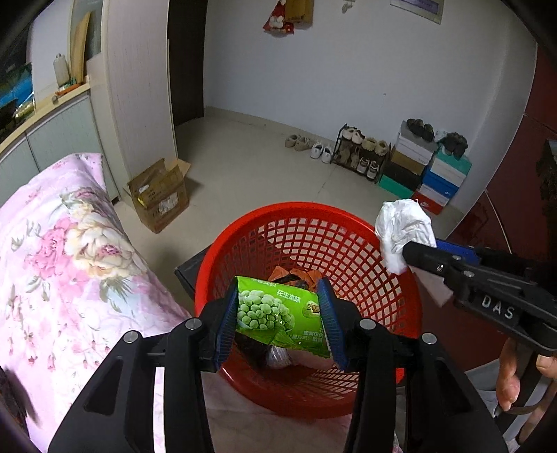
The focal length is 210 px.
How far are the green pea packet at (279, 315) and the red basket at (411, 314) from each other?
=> Roughly 0.147 meters.
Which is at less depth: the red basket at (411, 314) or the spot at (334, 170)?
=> The red basket at (411, 314).
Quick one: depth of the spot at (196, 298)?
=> Roughly 0.144 meters.
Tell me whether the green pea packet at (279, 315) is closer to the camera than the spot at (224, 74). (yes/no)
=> Yes.
